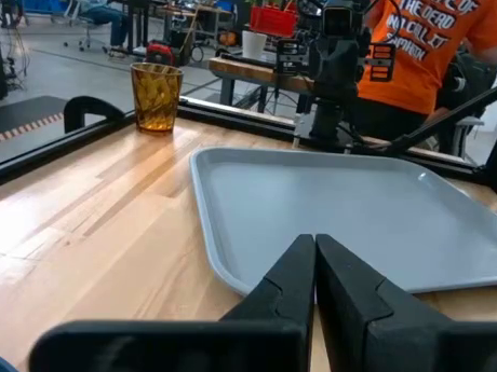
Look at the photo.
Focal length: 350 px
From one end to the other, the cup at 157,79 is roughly 0.127 m.
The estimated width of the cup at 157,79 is 0.077 m.
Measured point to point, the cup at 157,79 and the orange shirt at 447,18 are 1.041 m apart.
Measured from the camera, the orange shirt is 1.183 m away.
